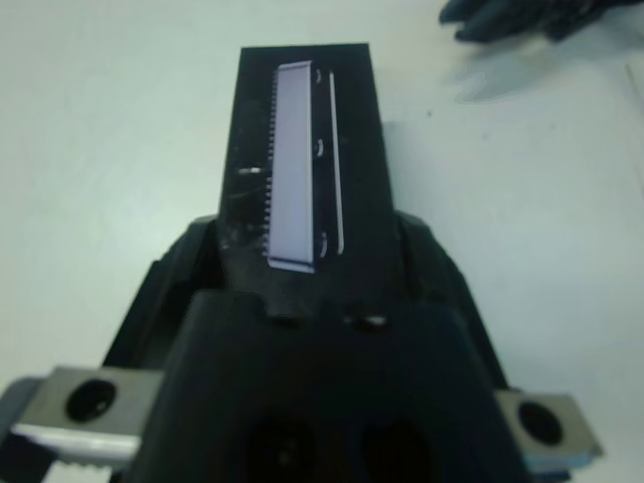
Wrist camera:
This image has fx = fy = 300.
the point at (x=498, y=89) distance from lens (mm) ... 169
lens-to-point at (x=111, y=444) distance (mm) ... 45
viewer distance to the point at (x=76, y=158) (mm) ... 182
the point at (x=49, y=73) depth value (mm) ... 197
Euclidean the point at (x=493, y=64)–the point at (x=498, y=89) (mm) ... 16
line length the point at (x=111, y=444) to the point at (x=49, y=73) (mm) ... 254
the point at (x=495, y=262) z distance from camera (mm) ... 151
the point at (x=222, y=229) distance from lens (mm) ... 95
